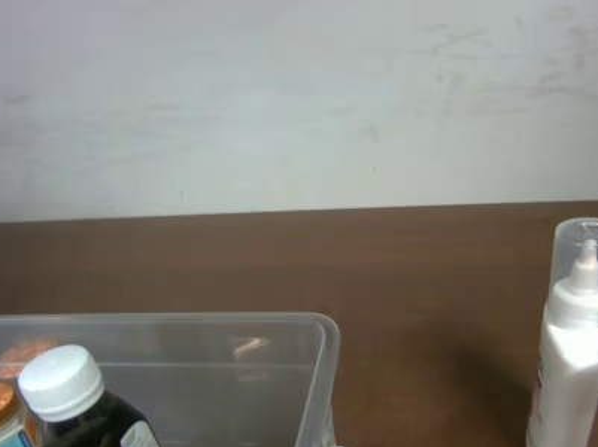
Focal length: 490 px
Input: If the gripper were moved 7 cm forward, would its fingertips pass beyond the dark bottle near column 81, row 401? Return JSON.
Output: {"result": false}
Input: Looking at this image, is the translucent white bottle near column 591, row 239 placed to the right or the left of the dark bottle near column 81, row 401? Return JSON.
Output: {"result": "right"}
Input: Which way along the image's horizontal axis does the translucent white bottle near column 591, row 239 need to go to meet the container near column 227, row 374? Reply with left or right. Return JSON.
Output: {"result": "left"}
